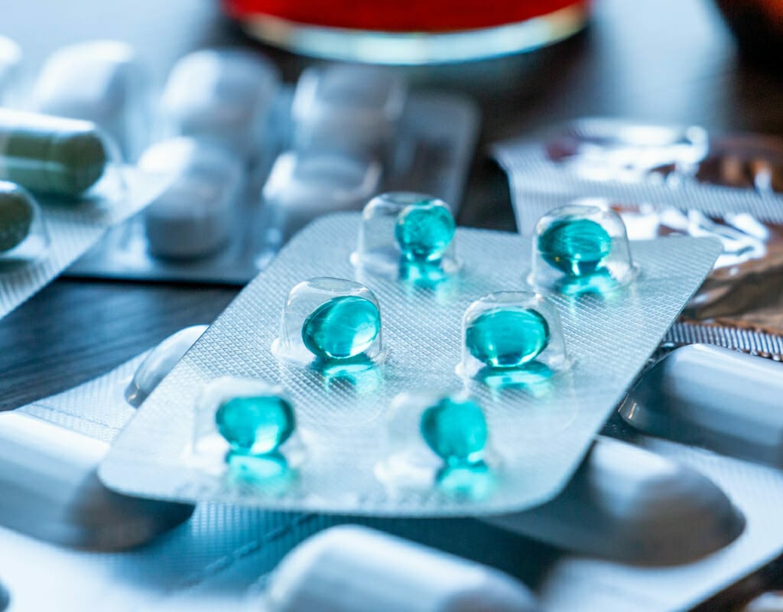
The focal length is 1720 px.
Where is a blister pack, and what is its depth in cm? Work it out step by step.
Position in the image: (401, 378)
Opposite edges: (115, 444), (711, 265)
Span in the image = sqrt((711 - 115)**2 + (444 - 265)**2) = 622 px
Physical span ~ 6.7 cm
Distance from the camera = focal length * physical span / span in the image = 1720 * 6.7 / 622 = 18.5 cm
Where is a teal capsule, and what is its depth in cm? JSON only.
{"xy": [508, 336], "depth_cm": 18.6}
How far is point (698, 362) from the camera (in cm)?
19.3
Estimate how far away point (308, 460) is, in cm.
17.3
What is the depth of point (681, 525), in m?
0.171
